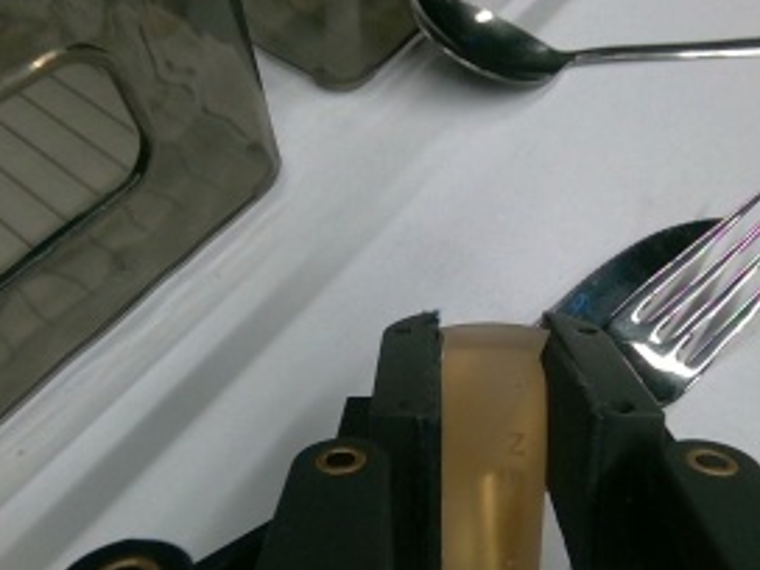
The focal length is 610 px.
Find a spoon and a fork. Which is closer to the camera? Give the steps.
Spoon: pixel (481, 40), depth ≈ 17.6 cm
Fork: pixel (685, 314), depth ≈ 15.0 cm
Comparison: 15.0 < 17.6
Closer: fork
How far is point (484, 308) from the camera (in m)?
0.149
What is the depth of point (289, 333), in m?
0.144
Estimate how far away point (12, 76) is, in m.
0.091
